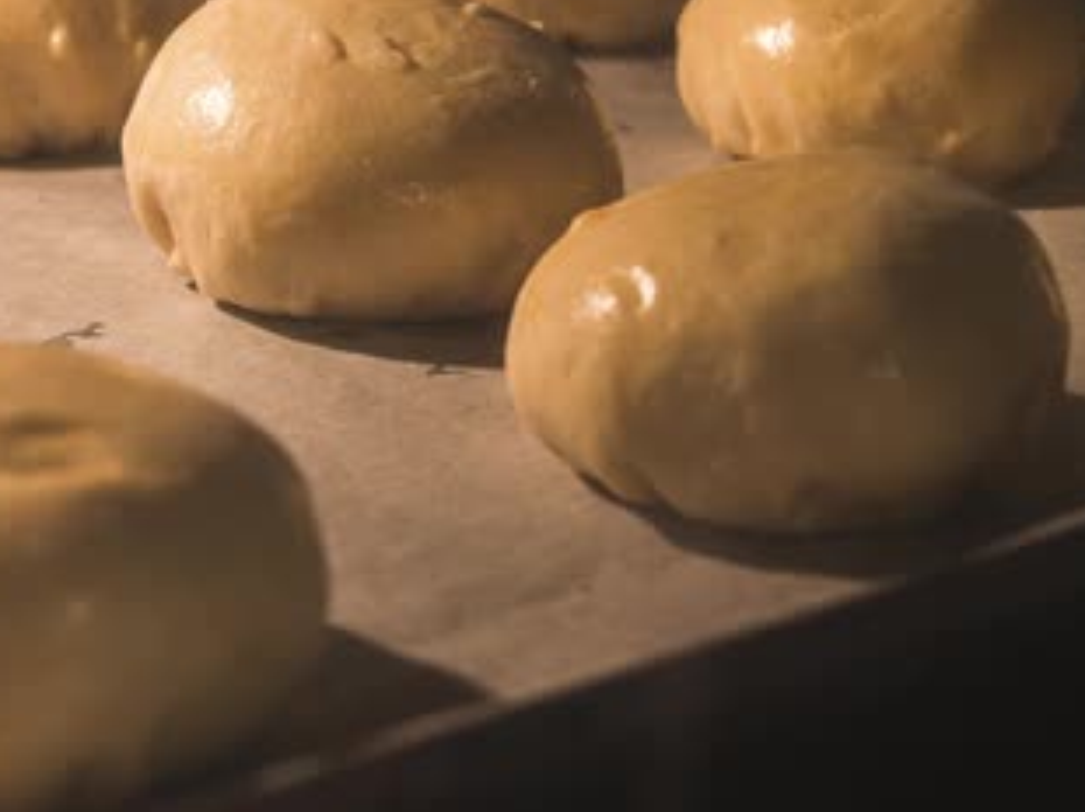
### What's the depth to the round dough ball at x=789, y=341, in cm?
~58.9 cm

